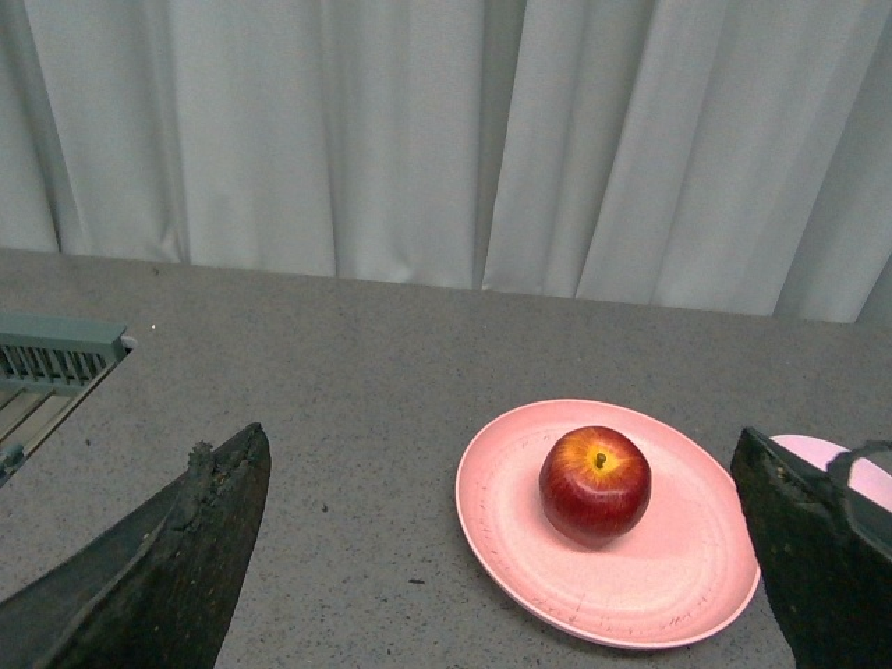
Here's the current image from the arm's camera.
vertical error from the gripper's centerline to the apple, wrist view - down: 20.4 cm
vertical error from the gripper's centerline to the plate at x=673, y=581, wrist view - down: 27.7 cm
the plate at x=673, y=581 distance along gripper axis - 17.6 cm
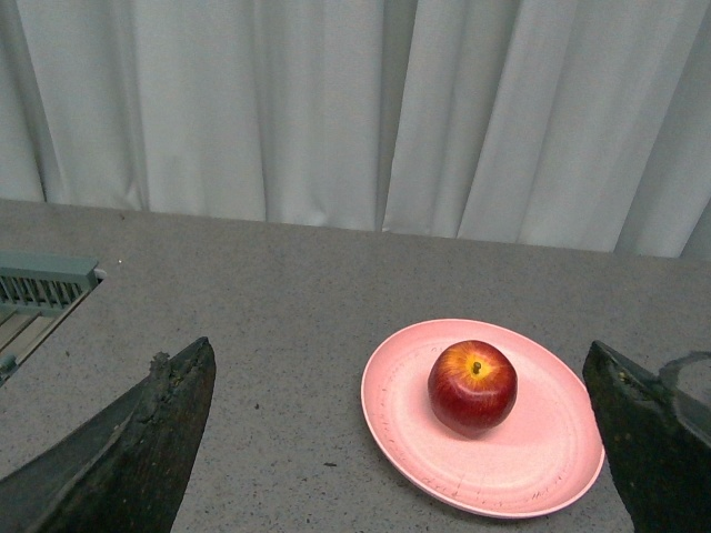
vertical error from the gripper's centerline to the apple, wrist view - down: 20.4 cm
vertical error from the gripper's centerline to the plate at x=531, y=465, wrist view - down: 27.5 cm
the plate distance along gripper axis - 17.3 cm
